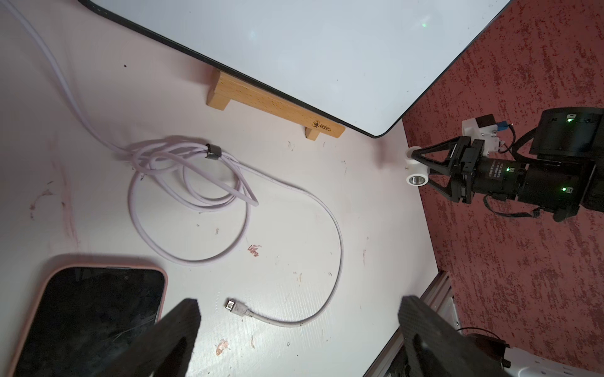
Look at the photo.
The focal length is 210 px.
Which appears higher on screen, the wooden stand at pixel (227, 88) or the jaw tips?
The wooden stand at pixel (227, 88) is higher in the picture.

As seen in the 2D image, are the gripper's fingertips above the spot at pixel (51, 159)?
No.

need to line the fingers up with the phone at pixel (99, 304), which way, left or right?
Pretty sure it's left.

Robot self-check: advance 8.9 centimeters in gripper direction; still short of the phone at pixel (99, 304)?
No.

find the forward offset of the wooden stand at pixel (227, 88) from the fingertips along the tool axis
Roughly 0.168 meters.

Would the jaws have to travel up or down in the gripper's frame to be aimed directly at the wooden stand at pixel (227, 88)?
Go up.

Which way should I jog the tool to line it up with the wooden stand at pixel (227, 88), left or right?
Pretty sure it's left.

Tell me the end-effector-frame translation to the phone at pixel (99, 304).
You'd move 0.148 meters to the left, 0.055 meters down and 0.041 meters forward.

